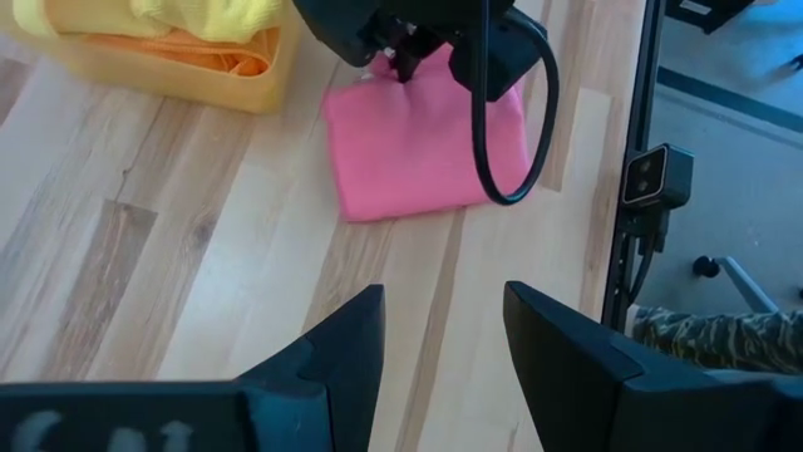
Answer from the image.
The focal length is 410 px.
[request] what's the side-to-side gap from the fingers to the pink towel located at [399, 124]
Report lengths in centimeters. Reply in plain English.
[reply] 1.6 cm to the left, roughly.
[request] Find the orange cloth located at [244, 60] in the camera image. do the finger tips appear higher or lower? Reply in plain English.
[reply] The finger tips are lower in the camera image.
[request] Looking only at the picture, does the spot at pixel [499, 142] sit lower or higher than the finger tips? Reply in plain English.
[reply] In the picture, the spot at pixel [499, 142] appears higher than the finger tips.
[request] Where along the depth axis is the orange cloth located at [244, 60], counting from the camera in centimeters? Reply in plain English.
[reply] About 28.6 cm.
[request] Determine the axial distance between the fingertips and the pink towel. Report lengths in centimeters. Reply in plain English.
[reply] Roughly 25.4 cm.
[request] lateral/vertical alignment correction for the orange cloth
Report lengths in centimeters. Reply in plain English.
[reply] It needs 12.5 cm to the left and 7.0 cm up.
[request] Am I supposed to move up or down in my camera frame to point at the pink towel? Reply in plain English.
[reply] Up, in the camera frame.
